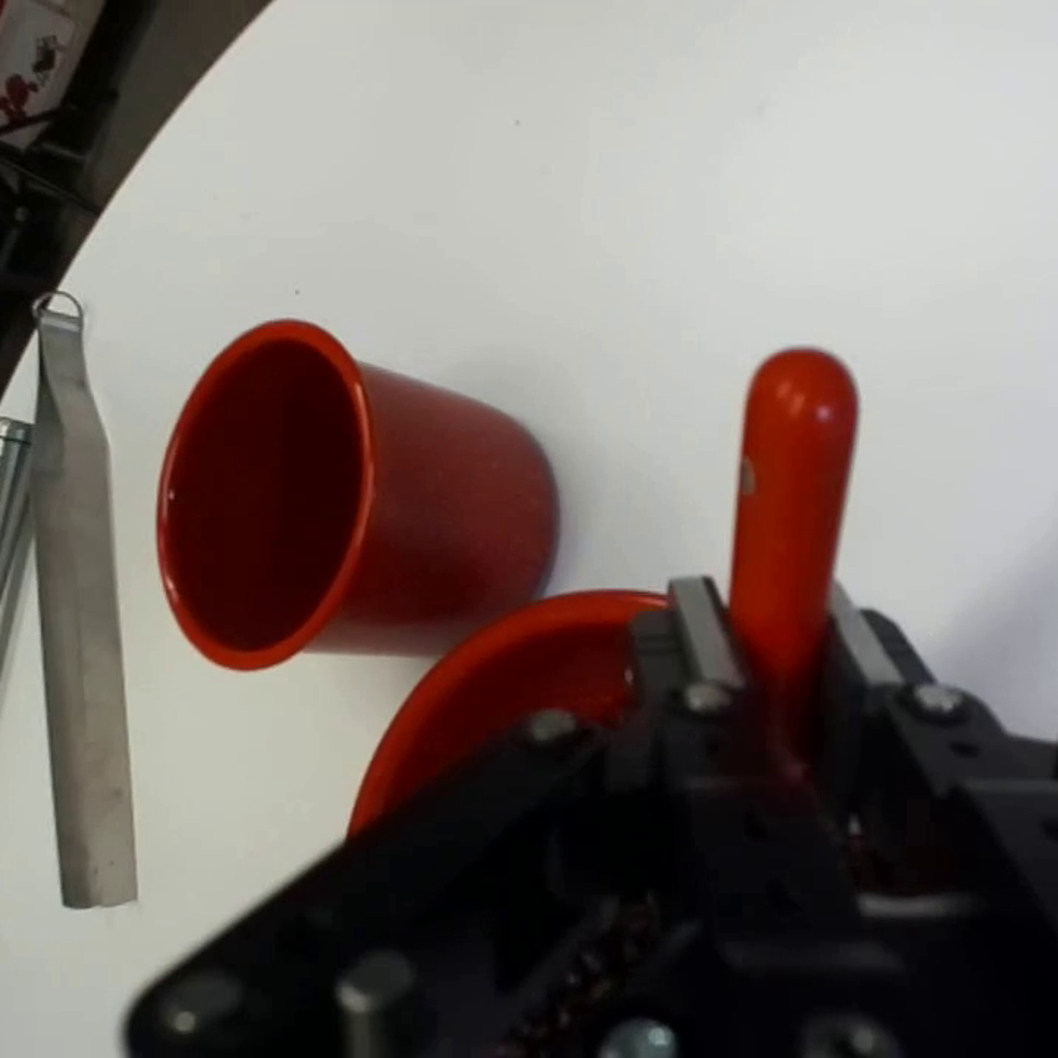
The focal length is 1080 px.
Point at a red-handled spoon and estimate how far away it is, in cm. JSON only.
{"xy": [797, 478], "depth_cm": 13.7}
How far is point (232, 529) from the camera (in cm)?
32.6
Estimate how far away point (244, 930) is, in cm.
9.1
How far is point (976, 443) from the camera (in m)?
0.245
